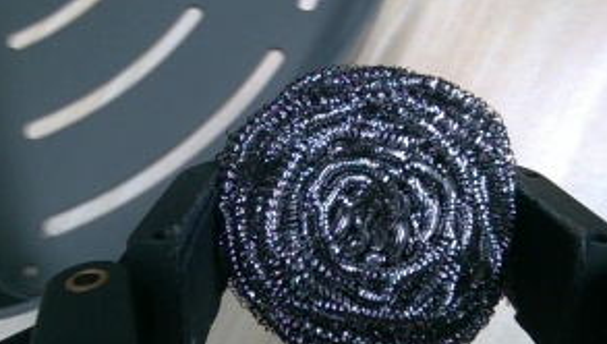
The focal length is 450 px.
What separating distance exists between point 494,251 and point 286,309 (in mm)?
39

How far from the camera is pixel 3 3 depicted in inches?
7.71

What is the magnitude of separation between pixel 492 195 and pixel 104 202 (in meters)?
0.151

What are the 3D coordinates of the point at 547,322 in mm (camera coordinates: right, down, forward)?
(42, 26, 76)

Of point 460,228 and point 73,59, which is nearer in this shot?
point 460,228

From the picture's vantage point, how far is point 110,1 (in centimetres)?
19.6

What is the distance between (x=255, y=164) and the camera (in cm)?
8.4

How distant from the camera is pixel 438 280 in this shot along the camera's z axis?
0.080m

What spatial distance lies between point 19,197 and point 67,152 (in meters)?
0.025

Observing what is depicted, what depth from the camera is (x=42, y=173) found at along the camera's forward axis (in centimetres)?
18.3

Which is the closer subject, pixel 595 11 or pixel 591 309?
pixel 591 309

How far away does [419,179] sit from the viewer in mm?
80

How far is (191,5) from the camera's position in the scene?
0.195 m

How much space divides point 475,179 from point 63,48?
181mm

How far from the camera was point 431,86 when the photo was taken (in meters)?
0.081

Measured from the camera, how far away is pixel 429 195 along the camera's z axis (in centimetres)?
8.0

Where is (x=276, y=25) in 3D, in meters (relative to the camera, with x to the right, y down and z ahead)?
(-0.011, -0.063, 0.193)

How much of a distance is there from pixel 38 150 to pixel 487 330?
0.192 m

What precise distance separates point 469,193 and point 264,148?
39mm

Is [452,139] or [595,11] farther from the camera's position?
[595,11]

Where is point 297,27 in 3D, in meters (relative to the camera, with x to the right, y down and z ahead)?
(-0.003, -0.062, 0.192)
